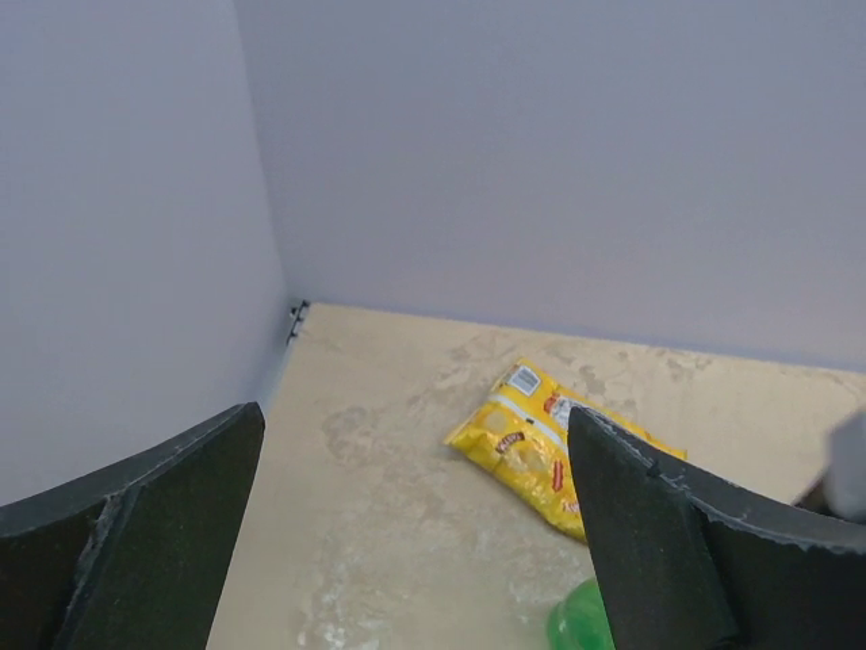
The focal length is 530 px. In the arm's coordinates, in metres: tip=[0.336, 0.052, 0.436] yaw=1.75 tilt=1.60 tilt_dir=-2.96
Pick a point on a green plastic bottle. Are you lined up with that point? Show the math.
Green plastic bottle: pixel (578, 626)
Where the gripper would land, going straight down: below the picture
Gap right in the picture ≈ 0.132 m
Gap up in the picture ≈ 0.029 m
Picture right, in the arm's axes = (cos(yaw), sin(yaw)) = (cos(1.75), sin(1.75)) = (-0.178, 0.984)
Picture up, in the arm's axes = (-sin(yaw), cos(yaw)) = (-0.984, -0.178)
Move = gap right × picture right + gap up × picture up = 0.132 × (-0.178, 0.984) + 0.029 × (-0.984, -0.178) = (-0.052, 0.125) m
Goal = tip + move = (0.336, 0.052) + (-0.052, 0.125) = (0.284, 0.177) m
Distance to move = √((-0.052)² + 0.125²) = 0.135 m
Lined up (within 0.02 m)? 0.135 ≥ 0.02, so no
